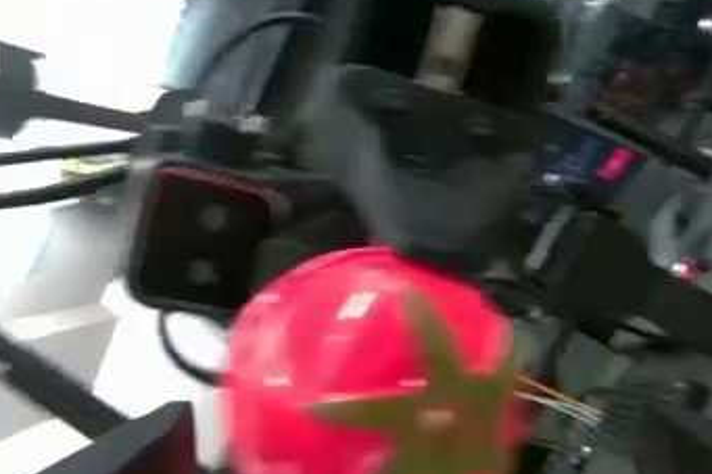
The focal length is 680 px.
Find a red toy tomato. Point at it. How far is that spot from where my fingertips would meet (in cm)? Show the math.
Where the fingertips would meet: pixel (424, 427), depth: about 10.9 cm
Red toy tomato: pixel (368, 393), depth: about 10.2 cm
Forward = object depth - fingertip depth = 10.2 - 10.9 = -0.7 cm
Right of the fingertips: about -0.9 cm
Down from the fingertips: about -0.6 cm
Total distance = sqrt(forward^2 + right^2 + down^2) = sqrt((-0.7)^2 + (-0.9)^2 + (-0.6)^2) = 1.3 cm
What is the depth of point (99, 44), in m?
2.492
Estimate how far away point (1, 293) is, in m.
2.829
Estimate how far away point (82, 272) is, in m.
3.268
